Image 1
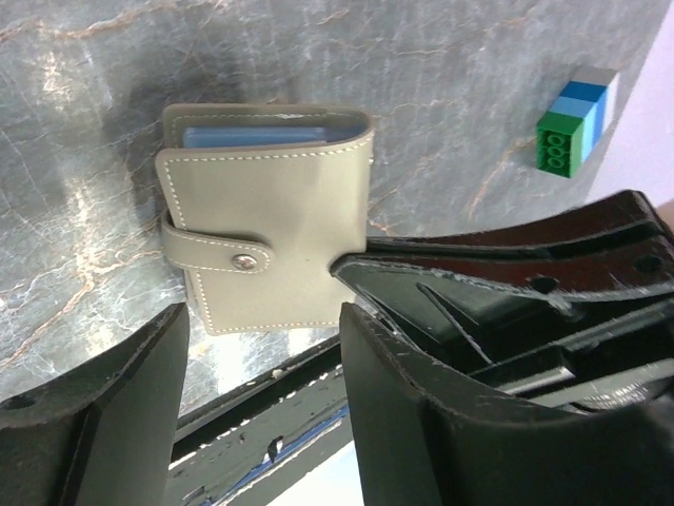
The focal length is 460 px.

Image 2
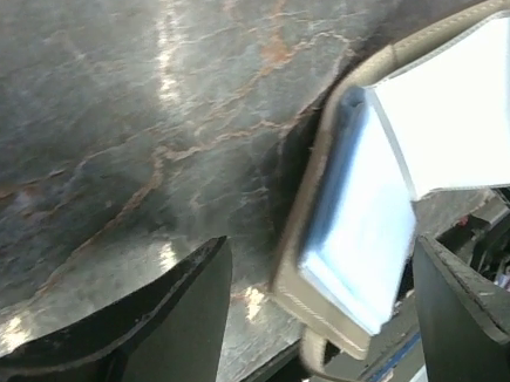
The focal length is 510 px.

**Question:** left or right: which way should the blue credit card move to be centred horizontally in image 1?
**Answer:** right

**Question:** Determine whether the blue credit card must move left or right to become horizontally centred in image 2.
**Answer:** left

